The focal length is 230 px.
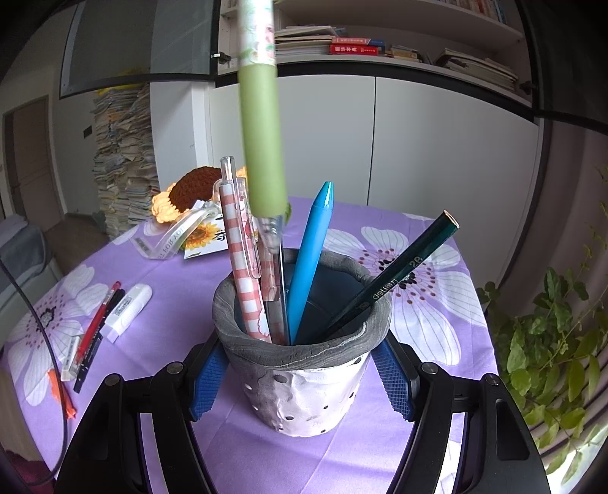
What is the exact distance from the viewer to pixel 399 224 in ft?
1.25

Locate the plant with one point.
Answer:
[562, 342]

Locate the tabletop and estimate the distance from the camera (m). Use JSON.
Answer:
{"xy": [472, 355], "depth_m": 0.158}

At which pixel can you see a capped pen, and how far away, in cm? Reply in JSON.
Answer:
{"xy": [310, 258], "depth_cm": 10.7}

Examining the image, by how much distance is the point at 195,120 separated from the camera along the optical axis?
0.60 metres

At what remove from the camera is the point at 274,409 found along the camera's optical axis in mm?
93

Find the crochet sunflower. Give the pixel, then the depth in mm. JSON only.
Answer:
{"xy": [194, 190], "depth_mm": 350}

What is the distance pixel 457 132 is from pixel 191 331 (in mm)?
698

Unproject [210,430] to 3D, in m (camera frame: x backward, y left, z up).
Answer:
(-0.117, 0.061, -0.113)

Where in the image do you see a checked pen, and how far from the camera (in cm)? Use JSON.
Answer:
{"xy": [243, 281], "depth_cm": 9.1}

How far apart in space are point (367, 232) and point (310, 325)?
0.26 meters

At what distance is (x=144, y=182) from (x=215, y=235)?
96.7cm

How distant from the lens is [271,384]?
77 mm

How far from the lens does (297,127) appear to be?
1.918 ft

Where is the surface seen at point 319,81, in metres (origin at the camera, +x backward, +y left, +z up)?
(-0.494, -0.046, 0.479)

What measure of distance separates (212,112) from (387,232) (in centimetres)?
67.2

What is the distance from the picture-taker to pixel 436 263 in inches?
11.07

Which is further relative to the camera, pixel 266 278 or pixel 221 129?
pixel 221 129

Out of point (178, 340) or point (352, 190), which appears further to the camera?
point (352, 190)

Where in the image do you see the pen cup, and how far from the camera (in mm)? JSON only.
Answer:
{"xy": [304, 365], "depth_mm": 67}

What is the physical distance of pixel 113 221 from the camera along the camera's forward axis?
1.18 metres

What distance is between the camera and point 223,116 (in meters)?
0.62

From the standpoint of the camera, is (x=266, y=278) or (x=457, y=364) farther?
(x=457, y=364)
